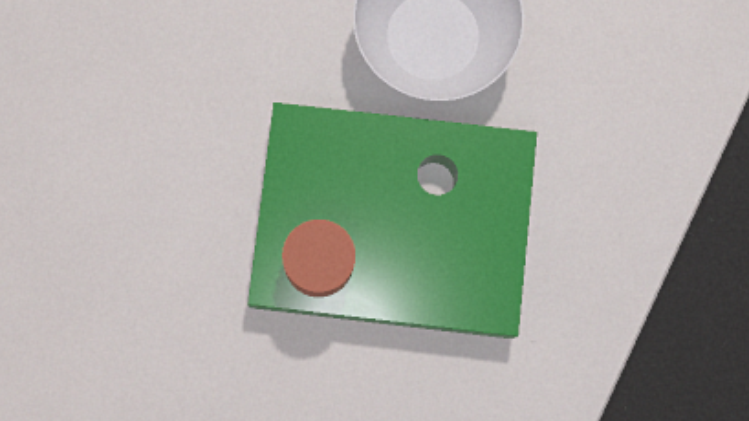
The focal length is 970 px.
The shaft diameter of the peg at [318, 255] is 40 mm.
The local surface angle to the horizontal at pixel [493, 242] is 0 degrees.
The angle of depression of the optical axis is 78 degrees.
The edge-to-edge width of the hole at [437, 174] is 24 mm.
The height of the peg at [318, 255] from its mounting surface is 28 mm.
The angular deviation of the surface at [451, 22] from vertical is 90 degrees.
